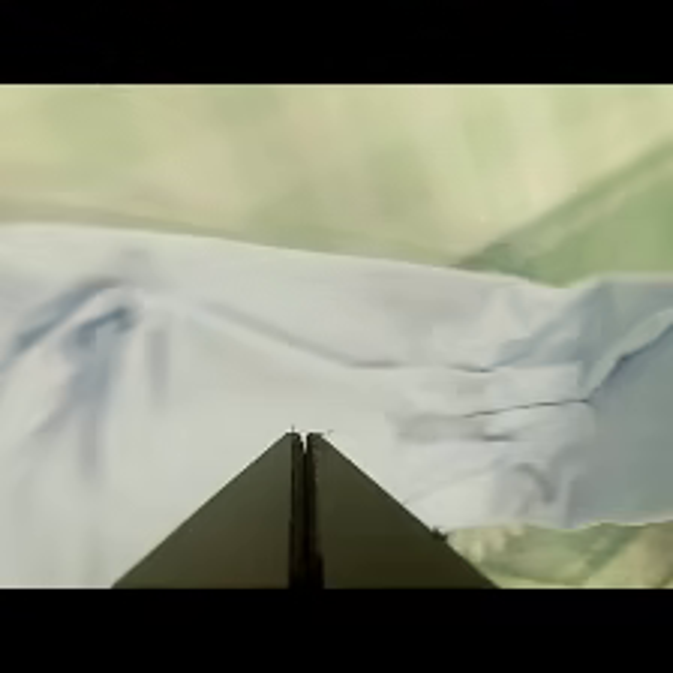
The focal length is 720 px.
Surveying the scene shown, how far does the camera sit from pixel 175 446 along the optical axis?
1.205ft

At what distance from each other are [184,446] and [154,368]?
0.044 meters

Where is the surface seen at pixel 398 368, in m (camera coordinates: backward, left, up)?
(-0.432, -0.050, -0.012)

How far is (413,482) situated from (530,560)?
129 millimetres

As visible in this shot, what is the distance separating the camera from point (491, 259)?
455mm

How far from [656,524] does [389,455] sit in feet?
0.914

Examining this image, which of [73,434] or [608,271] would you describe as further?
[608,271]

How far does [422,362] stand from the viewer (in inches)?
17.35

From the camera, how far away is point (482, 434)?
0.468 meters

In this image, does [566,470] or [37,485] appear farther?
[566,470]

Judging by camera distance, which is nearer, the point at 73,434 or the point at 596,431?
the point at 73,434

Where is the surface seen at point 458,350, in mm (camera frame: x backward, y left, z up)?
(-454, -91, -1)

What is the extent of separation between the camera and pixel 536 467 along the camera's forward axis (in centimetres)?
49.8

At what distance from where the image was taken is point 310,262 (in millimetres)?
395

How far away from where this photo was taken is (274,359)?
0.390m

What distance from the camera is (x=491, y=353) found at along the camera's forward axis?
0.466 metres

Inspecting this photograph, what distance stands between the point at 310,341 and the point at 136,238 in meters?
0.111

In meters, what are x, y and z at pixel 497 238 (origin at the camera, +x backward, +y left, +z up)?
(-0.454, -0.115, 0.069)

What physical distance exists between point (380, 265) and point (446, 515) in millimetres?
168

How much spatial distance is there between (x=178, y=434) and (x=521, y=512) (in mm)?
258

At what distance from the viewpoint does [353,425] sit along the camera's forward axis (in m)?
0.420
